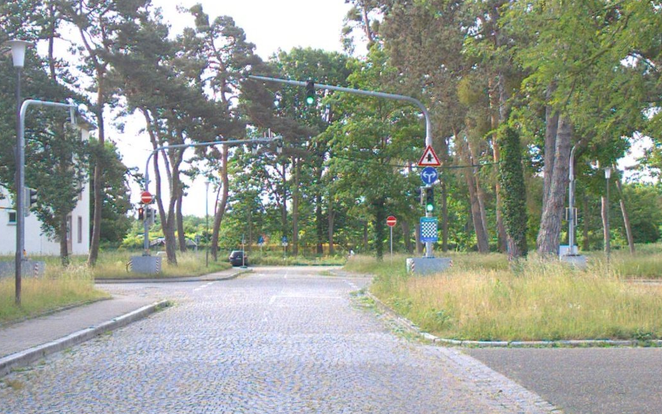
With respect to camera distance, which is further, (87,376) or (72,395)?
(87,376)

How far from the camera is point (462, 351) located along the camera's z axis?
1607 cm

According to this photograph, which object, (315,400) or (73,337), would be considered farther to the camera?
(73,337)

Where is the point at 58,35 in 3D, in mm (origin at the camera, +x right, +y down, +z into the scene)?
(-13286, -7918, 50241)

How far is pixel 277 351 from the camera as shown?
15090mm

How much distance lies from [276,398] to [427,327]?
9.53 meters

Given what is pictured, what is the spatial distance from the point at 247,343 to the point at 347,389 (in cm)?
521

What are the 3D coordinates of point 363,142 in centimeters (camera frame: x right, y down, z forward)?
(203, -389, 6553)

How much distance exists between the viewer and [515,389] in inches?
456

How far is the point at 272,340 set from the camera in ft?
54.9

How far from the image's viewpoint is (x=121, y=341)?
17.4 metres

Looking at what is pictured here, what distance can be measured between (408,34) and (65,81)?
61.6ft

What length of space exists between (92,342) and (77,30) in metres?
37.5

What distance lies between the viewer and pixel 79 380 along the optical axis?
12.1 m

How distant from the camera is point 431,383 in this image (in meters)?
11.8

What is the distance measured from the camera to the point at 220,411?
30.8 ft

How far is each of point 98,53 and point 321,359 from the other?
41.8 m

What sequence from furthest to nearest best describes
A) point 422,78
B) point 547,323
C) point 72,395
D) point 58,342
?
point 422,78 > point 547,323 > point 58,342 > point 72,395

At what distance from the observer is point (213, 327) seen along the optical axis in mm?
19864

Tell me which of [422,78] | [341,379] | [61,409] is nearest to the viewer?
[61,409]

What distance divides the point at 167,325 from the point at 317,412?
40.1ft

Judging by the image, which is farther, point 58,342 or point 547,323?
point 547,323

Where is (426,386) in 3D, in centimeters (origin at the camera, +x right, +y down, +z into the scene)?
(107, 192, 1147)
